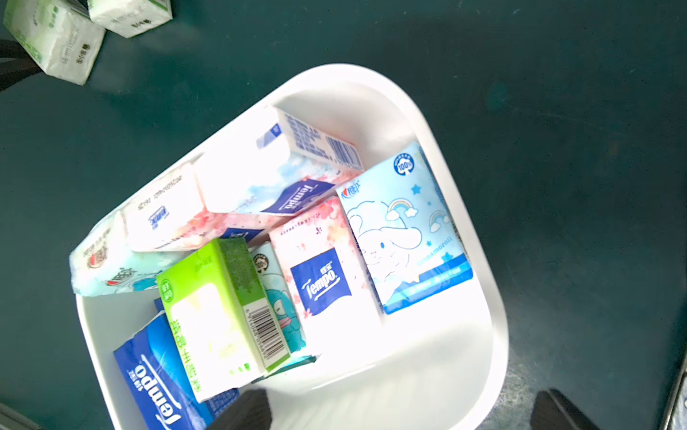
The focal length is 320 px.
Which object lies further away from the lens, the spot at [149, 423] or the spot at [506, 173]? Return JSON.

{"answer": "spot at [149, 423]"}

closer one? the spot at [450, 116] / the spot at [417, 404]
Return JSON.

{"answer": "spot at [417, 404]"}

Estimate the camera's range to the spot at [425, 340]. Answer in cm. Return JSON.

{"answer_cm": 19.9}

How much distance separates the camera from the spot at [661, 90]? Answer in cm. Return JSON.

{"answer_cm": 14.6}

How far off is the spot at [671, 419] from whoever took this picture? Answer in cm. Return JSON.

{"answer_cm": 13.7}

